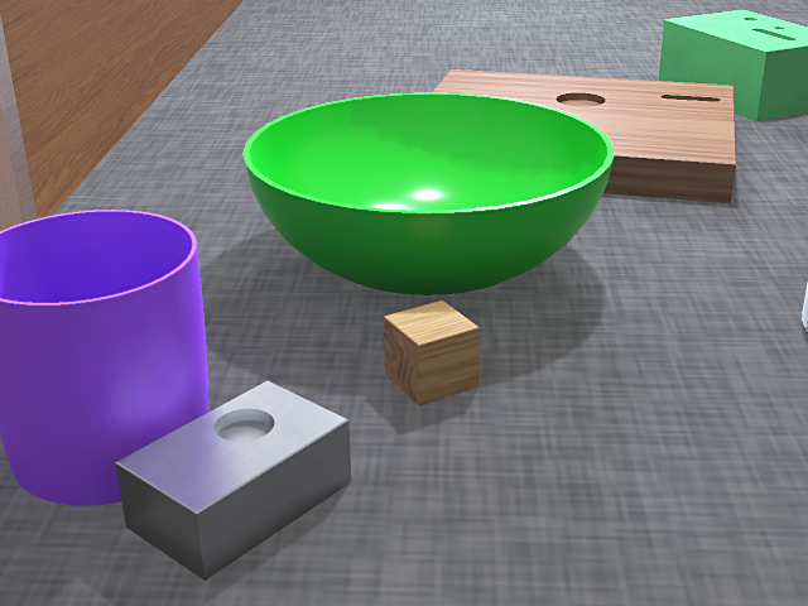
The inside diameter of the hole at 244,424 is 21 millimetres.
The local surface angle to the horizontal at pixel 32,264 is 89°.
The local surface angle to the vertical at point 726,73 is 0°.
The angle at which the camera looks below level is 27°.
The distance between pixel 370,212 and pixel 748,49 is 417 millimetres.
